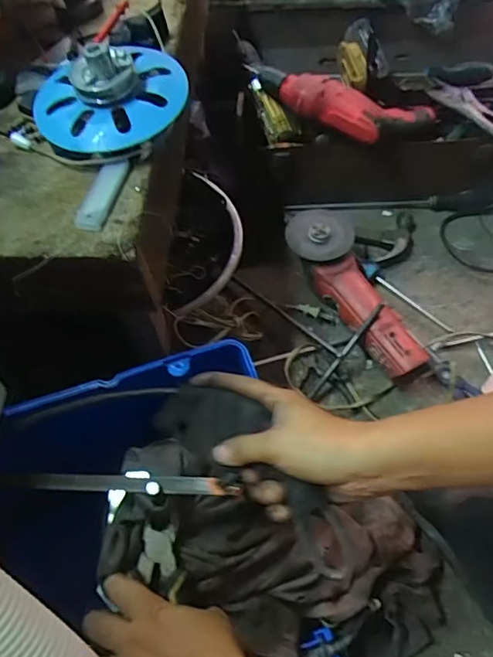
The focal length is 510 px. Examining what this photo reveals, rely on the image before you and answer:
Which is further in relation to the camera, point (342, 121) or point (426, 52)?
point (426, 52)

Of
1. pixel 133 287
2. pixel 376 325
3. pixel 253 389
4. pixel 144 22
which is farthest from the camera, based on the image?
pixel 376 325

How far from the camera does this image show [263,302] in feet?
2.50

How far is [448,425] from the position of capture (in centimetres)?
32.9

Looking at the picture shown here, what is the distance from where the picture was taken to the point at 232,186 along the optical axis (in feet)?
2.87

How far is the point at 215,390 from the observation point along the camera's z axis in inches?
16.26

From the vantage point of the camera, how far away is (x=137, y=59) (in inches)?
20.20

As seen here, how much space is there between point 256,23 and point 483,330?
653 mm

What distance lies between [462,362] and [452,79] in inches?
19.31

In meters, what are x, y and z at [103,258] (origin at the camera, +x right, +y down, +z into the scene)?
(-0.122, -0.060, 0.436)

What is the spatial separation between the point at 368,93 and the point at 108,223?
0.52m

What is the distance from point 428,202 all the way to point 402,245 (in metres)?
0.13

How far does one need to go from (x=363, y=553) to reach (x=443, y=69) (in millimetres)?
780

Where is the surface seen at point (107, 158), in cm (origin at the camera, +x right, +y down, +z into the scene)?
(-13.0, -15.8, 47.7)

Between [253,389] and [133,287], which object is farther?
[133,287]

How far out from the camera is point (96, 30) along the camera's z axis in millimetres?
614

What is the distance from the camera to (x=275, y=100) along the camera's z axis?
81.3 cm

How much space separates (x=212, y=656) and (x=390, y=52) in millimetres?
963

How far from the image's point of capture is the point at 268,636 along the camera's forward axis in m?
0.45

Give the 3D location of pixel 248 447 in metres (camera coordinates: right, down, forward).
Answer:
(0.001, 0.086, 0.367)

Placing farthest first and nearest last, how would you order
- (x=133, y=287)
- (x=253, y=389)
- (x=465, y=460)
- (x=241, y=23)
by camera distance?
(x=241, y=23) > (x=133, y=287) > (x=253, y=389) > (x=465, y=460)

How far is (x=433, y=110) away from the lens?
0.83 m

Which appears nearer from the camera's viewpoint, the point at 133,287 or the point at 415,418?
the point at 415,418
